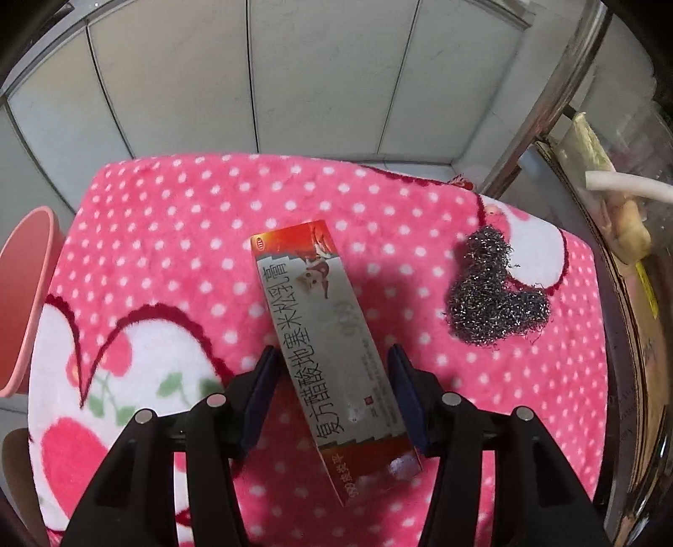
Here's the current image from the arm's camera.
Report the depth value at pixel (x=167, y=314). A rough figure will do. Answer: 126 millimetres
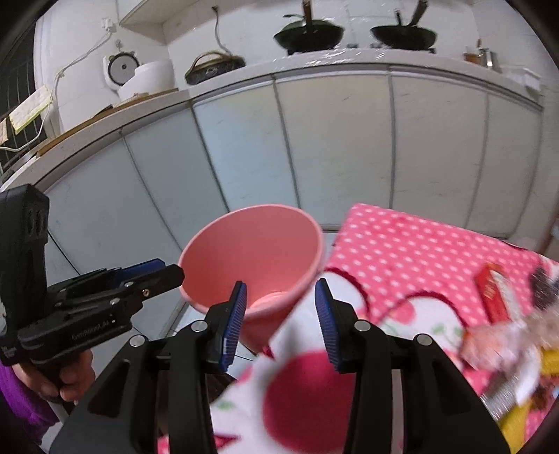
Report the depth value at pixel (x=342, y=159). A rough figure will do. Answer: 740 millimetres
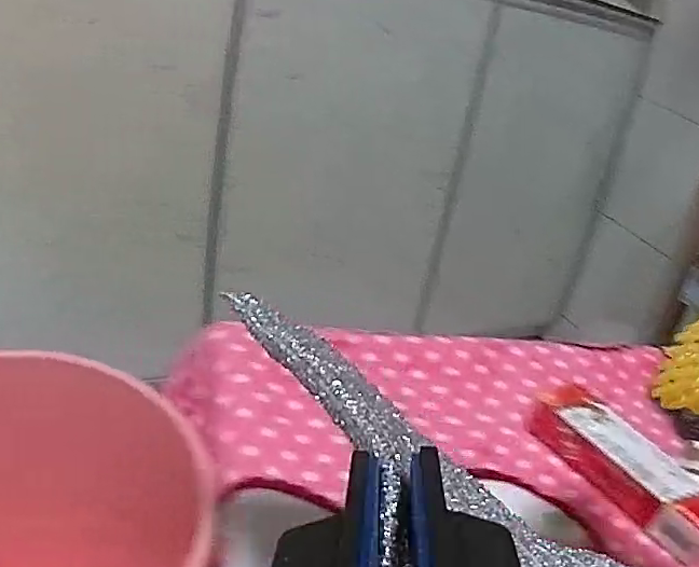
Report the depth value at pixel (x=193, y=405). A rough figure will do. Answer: 408 millimetres
